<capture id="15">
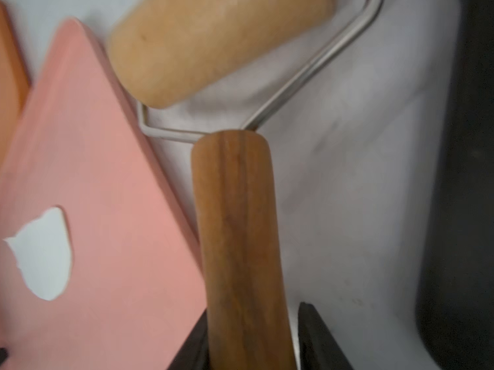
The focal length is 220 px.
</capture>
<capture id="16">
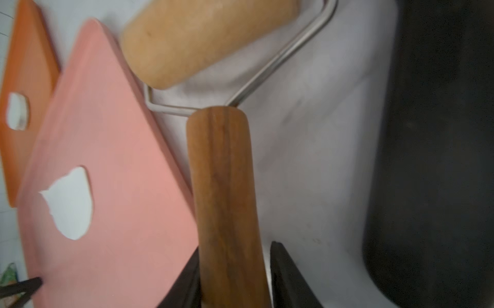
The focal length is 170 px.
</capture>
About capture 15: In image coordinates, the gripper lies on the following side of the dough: right.
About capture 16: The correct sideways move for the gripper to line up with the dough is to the left.
